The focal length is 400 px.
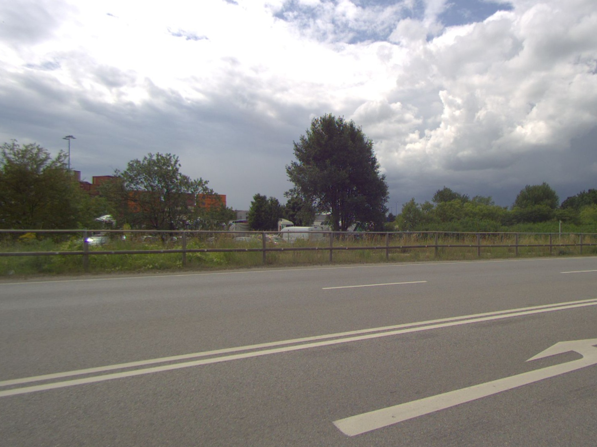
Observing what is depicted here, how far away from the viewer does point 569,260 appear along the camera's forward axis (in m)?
15.3

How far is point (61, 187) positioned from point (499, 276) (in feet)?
60.1

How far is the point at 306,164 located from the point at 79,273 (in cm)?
2948

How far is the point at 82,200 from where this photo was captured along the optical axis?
20752 mm

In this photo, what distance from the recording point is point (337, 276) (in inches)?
407

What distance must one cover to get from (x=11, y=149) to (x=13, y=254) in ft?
25.5

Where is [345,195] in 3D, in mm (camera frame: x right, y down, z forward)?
(4670, -2681, 39266)

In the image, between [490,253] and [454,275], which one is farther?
[490,253]

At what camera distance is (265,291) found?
833cm

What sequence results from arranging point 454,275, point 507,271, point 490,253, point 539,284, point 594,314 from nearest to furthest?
1. point 594,314
2. point 539,284
3. point 454,275
4. point 507,271
5. point 490,253

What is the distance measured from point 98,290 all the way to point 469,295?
7.42 m

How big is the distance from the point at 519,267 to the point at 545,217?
1832 inches

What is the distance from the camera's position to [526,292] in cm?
827

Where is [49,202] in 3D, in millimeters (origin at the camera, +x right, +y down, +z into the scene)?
(-10725, -872, 18556)

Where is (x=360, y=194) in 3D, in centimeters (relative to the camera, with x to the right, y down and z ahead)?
(618, -275, 3909)

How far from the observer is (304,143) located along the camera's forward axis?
4188 centimetres

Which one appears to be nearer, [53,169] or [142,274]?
[142,274]

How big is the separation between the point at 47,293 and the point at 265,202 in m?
59.3

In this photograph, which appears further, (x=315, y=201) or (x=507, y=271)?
(x=315, y=201)

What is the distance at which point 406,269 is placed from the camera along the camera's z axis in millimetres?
12024

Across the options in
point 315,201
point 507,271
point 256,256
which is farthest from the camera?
point 315,201

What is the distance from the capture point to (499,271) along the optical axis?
11.7 m

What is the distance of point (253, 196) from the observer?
228 feet
